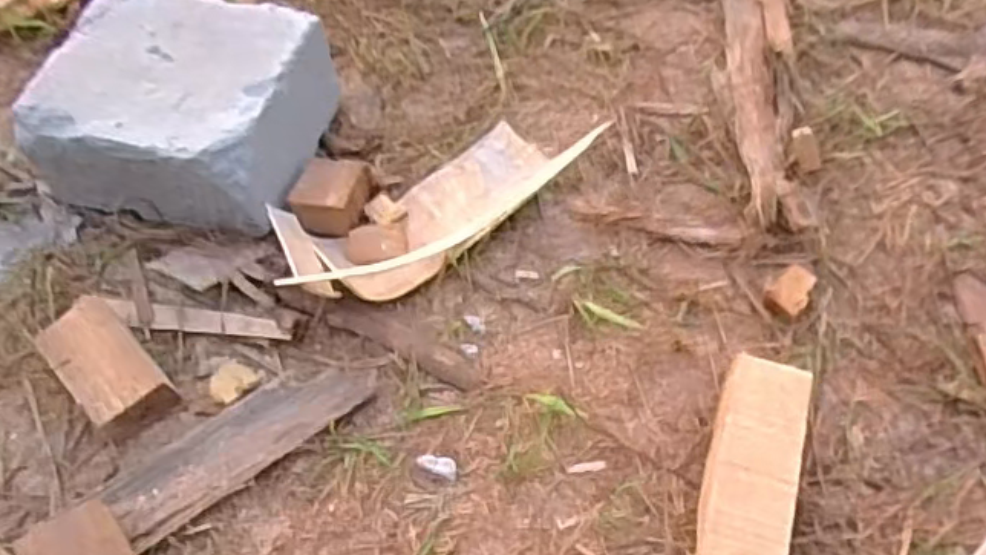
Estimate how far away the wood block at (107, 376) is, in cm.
65.1
